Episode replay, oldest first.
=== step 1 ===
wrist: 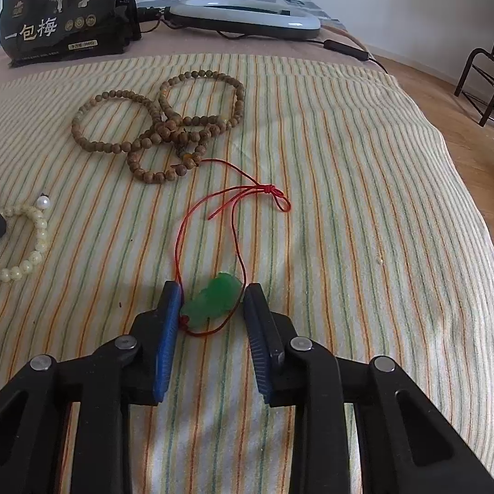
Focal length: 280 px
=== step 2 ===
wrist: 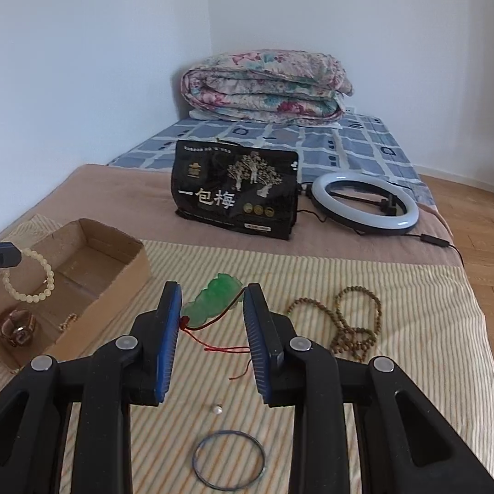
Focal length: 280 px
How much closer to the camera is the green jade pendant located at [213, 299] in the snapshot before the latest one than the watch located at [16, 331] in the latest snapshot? 17.3 centimeters
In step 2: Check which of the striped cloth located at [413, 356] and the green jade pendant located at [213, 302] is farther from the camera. the striped cloth
